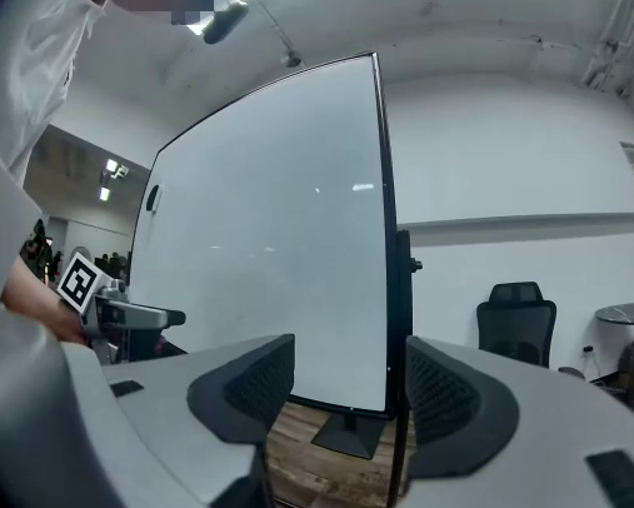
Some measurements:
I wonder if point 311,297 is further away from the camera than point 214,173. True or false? False.
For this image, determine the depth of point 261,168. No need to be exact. Approx. 457 mm.
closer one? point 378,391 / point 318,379 Point 378,391.
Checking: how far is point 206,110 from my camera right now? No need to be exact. Approx. 2286 mm.
